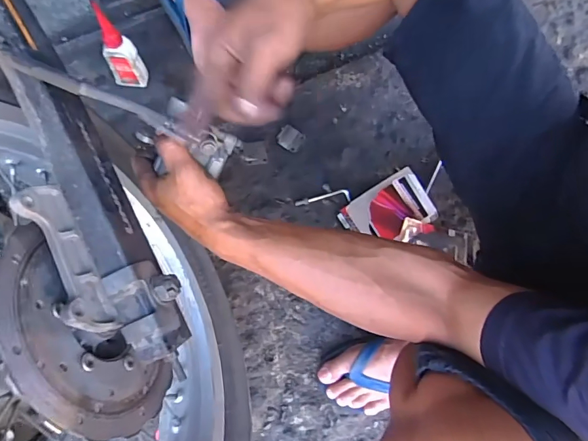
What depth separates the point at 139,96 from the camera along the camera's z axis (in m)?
0.774

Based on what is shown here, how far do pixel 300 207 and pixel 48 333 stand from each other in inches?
18.34

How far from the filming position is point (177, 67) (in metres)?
0.813

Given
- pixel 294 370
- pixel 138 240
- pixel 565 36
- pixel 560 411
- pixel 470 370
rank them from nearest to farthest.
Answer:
pixel 560 411
pixel 470 370
pixel 138 240
pixel 294 370
pixel 565 36

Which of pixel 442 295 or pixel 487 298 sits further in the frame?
pixel 442 295

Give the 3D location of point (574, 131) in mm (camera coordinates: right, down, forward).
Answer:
(334, -106, 490)

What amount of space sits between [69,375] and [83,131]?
0.690 ft

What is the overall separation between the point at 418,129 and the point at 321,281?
50.2cm

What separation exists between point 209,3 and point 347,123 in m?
0.329

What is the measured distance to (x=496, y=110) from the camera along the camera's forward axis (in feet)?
1.697

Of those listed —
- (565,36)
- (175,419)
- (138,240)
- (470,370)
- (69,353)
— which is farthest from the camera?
(565,36)

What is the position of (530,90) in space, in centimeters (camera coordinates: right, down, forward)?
(28.6, -15.7, 49.8)

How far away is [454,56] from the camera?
0.523m

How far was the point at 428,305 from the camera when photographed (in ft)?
1.157

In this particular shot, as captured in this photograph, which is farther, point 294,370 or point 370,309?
point 294,370

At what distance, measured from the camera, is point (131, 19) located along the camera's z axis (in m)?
0.817

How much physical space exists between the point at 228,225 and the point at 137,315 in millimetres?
115

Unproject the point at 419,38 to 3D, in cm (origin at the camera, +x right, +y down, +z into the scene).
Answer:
(16.8, -24.3, 54.8)

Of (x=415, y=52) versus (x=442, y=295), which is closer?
(x=442, y=295)

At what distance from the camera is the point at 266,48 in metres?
0.312

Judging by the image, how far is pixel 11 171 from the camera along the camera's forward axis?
439 millimetres

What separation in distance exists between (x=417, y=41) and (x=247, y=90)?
33.0 centimetres

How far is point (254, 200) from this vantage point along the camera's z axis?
2.391 ft
